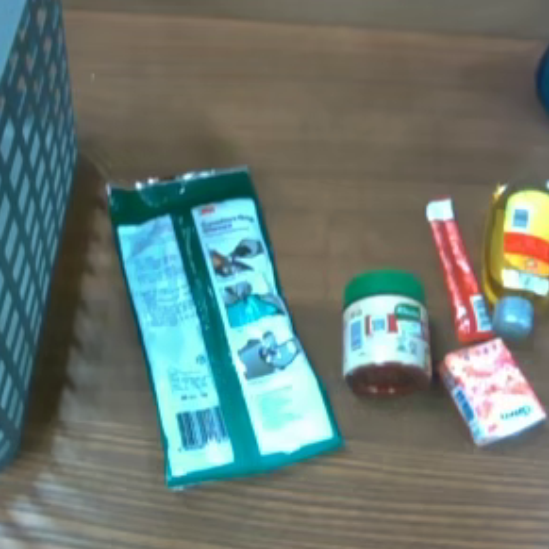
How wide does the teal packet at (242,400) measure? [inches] 4.9 in
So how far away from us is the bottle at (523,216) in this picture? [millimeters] 539 mm
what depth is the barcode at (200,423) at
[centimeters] 47.5 cm
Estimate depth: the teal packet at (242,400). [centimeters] 48.4 cm
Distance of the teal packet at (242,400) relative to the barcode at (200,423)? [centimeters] 3.7 cm
